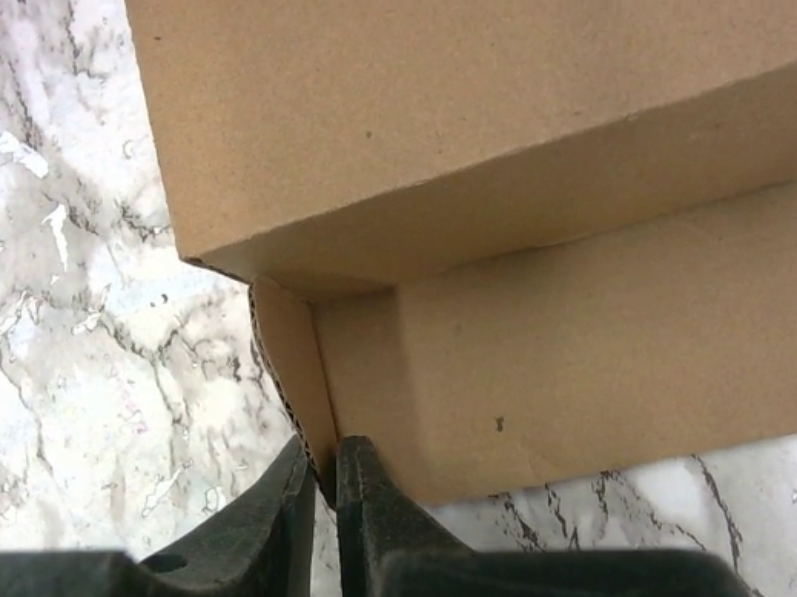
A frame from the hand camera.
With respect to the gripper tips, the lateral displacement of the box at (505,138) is 3.0 cm to the right.
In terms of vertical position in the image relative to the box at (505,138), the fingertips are further down.
